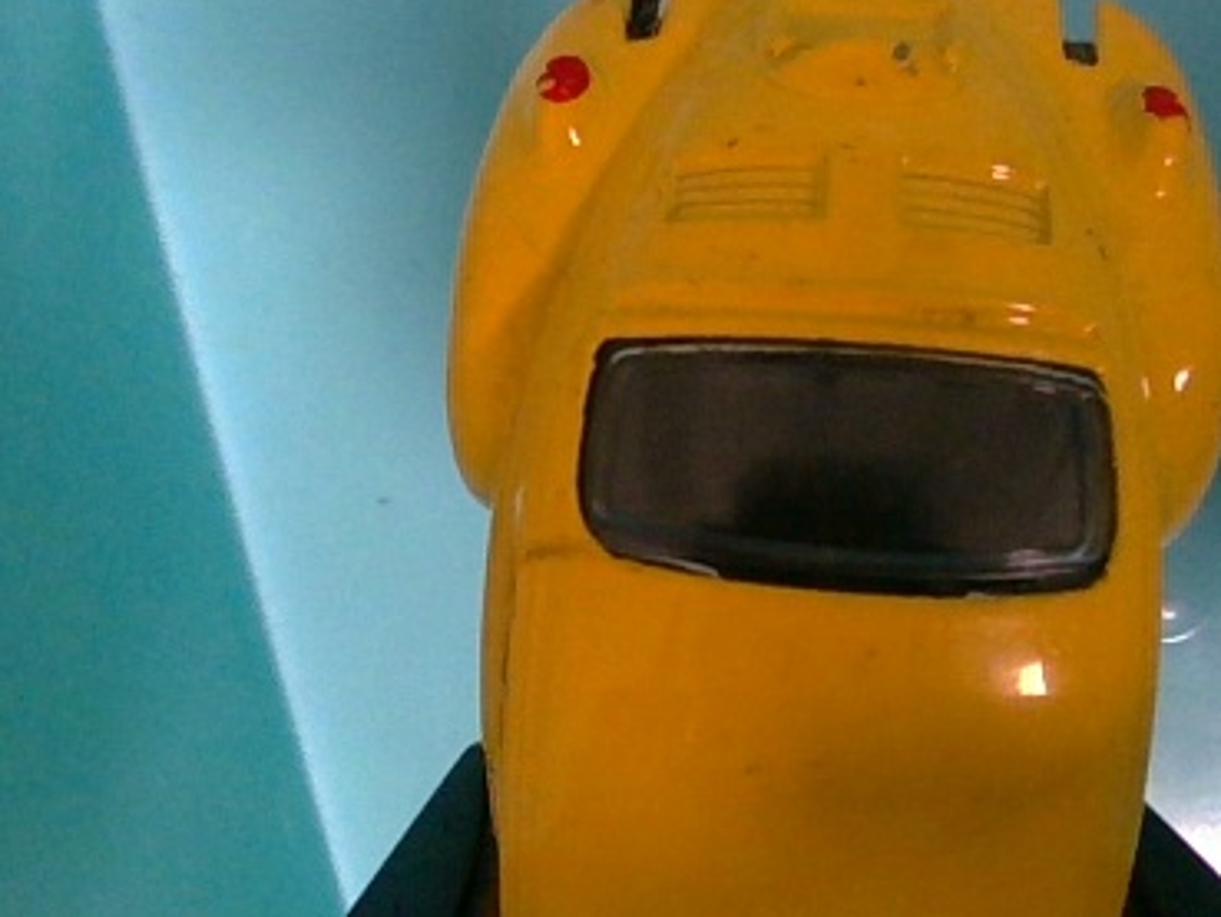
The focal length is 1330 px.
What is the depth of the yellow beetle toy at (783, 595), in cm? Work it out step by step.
True span ≈ 3.6 cm
Opposite edges: (488, 595), (1163, 595)
Apparent span = 1163 - 488 = 675 px
Distance from the camera = focal length × true span / apparent span = 1330 × 3.6 / 675 = 7.1 cm
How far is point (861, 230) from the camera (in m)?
0.069
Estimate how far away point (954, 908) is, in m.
0.070
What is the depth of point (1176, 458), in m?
0.078
